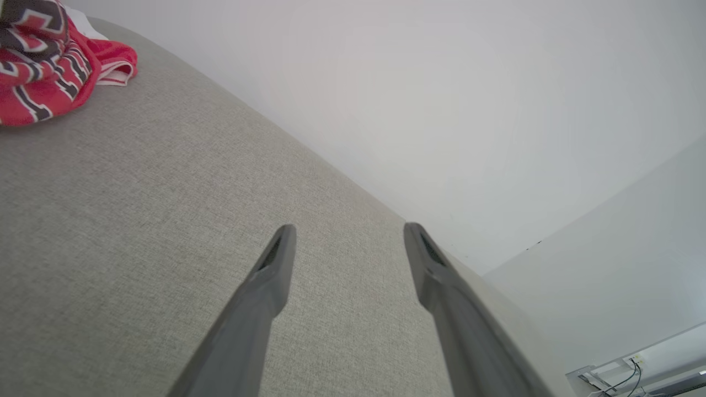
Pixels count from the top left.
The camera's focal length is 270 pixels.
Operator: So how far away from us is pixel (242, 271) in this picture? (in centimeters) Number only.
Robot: 20.7
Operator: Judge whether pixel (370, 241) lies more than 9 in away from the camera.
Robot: yes
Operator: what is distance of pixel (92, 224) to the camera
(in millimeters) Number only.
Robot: 166
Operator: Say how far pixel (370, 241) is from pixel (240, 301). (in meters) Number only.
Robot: 0.272
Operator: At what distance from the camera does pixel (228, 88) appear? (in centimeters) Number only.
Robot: 51.5
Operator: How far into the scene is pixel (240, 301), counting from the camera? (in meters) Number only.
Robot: 0.070
